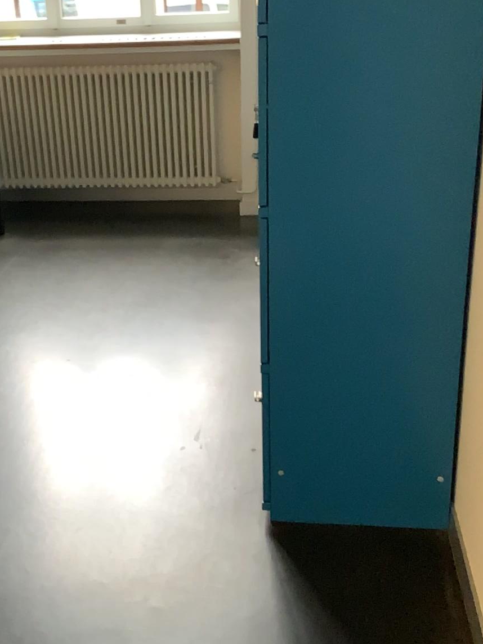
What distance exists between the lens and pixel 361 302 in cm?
225

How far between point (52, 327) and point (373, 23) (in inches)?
87.6

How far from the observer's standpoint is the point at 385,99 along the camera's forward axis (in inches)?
80.6

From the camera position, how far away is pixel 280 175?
2.13 m

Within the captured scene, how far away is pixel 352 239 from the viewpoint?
2187 mm

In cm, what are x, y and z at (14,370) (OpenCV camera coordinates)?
(-87, 19, 343)

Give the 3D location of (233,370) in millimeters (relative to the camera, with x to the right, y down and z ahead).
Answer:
(-29, 182, 3429)

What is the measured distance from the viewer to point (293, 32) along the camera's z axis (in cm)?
200

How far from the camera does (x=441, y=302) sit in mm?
2239

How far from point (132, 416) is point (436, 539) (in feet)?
3.69

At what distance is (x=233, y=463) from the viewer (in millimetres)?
2828

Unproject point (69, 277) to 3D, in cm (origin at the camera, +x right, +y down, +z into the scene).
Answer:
(-84, -22, 436)

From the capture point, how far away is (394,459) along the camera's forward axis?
95.2 inches

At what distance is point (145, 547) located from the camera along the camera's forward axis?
2417 millimetres
